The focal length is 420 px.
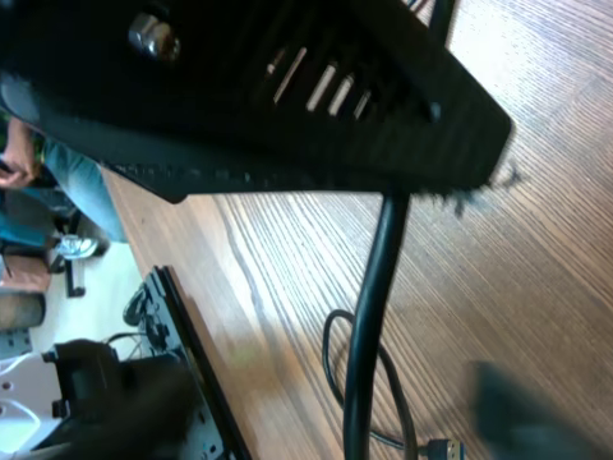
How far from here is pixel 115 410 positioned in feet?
1.238

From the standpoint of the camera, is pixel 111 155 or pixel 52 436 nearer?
pixel 111 155

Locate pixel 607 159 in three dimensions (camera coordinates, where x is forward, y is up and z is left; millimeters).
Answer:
(249, 46, -193)

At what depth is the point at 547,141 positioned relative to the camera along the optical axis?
0.273m

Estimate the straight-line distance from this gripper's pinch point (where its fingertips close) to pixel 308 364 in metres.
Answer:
0.311

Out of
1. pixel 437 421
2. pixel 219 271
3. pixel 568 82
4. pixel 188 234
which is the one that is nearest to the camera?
pixel 568 82

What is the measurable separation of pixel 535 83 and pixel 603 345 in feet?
0.599

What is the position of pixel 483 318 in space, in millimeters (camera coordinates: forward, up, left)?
(291, -65, -129)

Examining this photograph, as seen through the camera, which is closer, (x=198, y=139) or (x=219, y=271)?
(x=198, y=139)

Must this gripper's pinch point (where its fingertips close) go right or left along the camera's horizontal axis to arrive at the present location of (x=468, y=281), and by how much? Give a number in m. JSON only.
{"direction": "right", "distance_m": 0.113}

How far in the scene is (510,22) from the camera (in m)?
0.297

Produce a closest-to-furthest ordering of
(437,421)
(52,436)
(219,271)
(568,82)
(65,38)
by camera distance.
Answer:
1. (65,38)
2. (568,82)
3. (437,421)
4. (52,436)
5. (219,271)

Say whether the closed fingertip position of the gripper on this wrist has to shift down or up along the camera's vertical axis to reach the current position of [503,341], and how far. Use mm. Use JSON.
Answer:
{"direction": "down", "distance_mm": 44}

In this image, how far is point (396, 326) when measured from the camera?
336mm

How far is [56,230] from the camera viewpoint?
7.919 feet

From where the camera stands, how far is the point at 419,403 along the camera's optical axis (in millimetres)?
316

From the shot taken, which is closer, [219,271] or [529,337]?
[529,337]

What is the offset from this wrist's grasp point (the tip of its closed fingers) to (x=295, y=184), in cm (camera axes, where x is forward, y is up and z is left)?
(-1.1, 4.4, 1.0)

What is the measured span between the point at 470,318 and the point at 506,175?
108mm

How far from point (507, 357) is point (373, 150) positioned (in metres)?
0.263

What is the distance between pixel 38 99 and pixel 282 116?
0.037 meters

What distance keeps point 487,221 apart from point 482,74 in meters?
0.114

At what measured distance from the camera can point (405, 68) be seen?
0.240ft

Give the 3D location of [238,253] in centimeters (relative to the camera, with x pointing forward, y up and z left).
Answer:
(47.0, -2.6, 7.5)

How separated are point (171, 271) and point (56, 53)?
1.677ft

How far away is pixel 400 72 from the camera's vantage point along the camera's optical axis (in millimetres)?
74

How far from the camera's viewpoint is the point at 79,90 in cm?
6.5
